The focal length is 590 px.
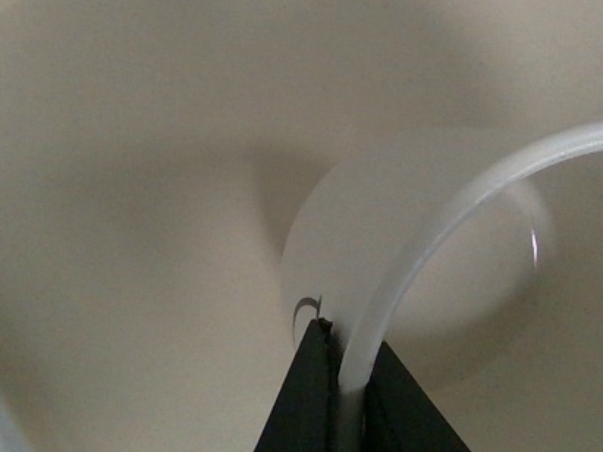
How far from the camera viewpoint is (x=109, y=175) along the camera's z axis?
0.202 metres

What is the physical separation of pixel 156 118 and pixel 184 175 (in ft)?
0.074

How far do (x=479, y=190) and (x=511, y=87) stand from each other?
15.2 centimetres

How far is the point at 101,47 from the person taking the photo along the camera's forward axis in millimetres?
202

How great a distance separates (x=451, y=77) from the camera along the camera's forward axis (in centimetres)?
21.1

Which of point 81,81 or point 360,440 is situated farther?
point 81,81

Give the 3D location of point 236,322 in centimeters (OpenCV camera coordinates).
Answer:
(-2.3, 3.4, 20.7)

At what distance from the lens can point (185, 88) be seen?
0.204 metres

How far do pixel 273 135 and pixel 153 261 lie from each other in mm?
61

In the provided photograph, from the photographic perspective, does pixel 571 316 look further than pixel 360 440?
Yes

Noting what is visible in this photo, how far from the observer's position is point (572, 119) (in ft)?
0.703

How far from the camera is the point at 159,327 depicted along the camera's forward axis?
20.4 centimetres

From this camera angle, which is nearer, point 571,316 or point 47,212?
point 571,316

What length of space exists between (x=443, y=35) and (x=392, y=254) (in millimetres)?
153

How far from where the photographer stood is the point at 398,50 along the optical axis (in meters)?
0.210

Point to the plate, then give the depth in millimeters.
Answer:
[72, 135], 201 millimeters

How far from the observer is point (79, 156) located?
20.1 centimetres

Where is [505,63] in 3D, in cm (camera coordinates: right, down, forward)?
(7.4, -5.9, 21.3)
